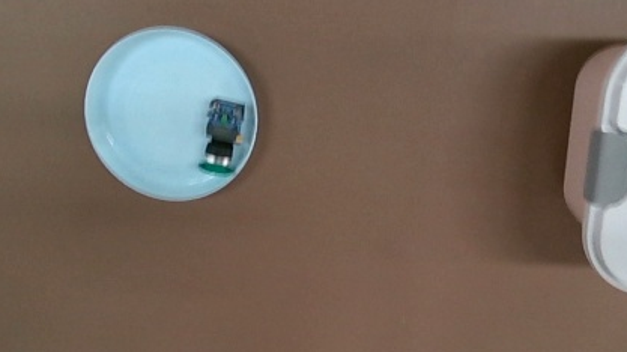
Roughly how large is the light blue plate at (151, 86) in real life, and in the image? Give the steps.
Actual size ≈ 18.5 cm
Edges: (170, 27), (170, 199)
Apparent size = 199 - 27 = 172 px
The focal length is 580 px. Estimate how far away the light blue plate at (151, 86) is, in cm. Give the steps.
Distance from the camera = focal length × actual size / apparent size = 580 × 18.5 / 172 = 62.4 cm
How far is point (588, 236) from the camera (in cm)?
51.1
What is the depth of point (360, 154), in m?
0.646
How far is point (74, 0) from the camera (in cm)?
60.5
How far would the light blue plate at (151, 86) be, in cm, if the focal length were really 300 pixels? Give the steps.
Distance from the camera = focal length × actual size / apparent size = 300 × 18.5 / 172 = 32.3 cm
